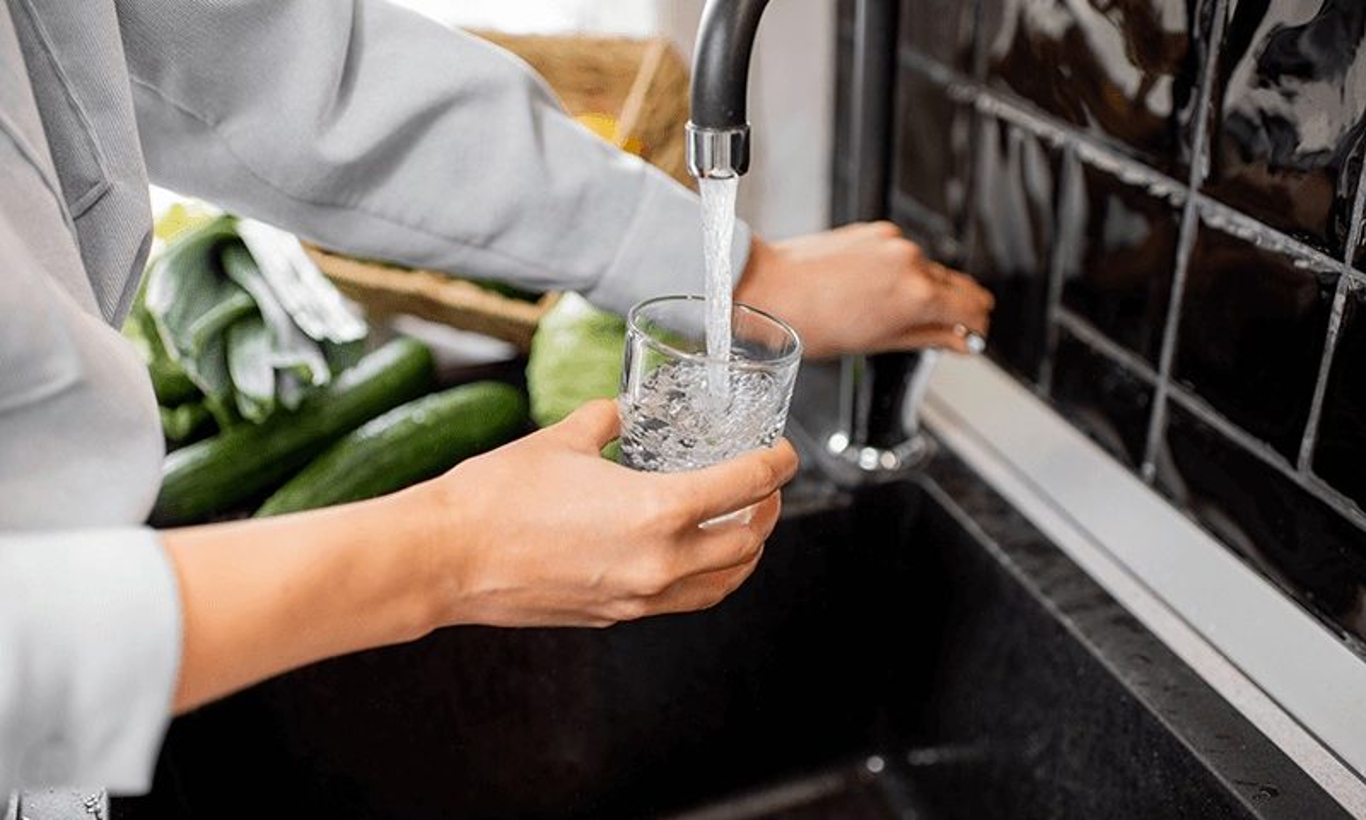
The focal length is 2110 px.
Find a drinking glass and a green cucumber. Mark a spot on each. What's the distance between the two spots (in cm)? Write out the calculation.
Drinking glass: pixel (702, 385), depth: about 107.1 cm
Green cucumber: pixel (289, 438), depth: about 136.1 cm
Gap across the image: about 26.5 cm
Depth gap = 136.1 - 107.1 = 29.0 cm
Straight-line distance = sqrt(gap across the image^2 + depth gap^2) = sqrt(26.5^2 + 29.0^2) = 39.3 cm
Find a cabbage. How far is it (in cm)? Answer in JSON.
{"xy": [574, 359], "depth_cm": 137.3}
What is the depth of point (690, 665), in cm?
135.3
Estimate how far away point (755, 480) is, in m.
1.009
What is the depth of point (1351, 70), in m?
1.083
